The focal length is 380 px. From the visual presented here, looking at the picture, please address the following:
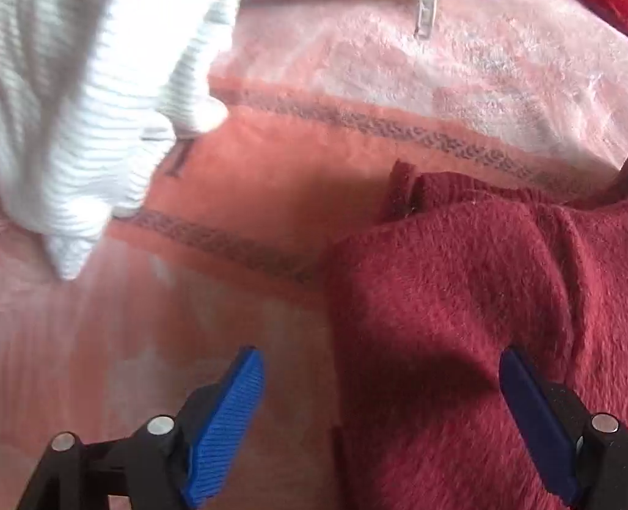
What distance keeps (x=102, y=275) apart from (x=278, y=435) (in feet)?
0.447

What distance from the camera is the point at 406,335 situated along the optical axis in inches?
4.76

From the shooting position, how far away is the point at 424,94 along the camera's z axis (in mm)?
233

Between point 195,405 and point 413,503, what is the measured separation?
0.074 m

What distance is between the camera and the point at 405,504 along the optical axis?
0.323 ft

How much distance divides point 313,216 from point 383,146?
2.48 inches

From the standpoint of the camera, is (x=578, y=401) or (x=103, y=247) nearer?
(x=578, y=401)

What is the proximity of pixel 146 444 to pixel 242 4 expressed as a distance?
349mm

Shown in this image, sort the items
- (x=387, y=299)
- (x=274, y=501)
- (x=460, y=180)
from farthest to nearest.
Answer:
(x=460, y=180)
(x=274, y=501)
(x=387, y=299)

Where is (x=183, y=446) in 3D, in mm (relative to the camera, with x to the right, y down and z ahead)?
(-32, 43, 75)

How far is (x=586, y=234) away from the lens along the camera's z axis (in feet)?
0.429

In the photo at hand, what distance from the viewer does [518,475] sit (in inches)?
3.68

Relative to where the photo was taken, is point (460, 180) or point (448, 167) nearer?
point (460, 180)

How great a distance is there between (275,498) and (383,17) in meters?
0.348

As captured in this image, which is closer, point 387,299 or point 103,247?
point 387,299

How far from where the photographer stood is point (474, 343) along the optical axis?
0.117 m

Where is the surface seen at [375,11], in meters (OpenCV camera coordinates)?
(0.045, -0.213, 0.275)

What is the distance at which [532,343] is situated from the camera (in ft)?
0.375

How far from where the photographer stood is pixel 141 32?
121 millimetres

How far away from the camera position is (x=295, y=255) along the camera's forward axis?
195 millimetres

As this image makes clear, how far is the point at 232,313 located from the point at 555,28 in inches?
16.02

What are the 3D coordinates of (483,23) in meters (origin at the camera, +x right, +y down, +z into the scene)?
(0.150, -0.220, 0.276)

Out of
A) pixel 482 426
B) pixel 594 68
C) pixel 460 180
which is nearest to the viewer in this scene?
pixel 482 426
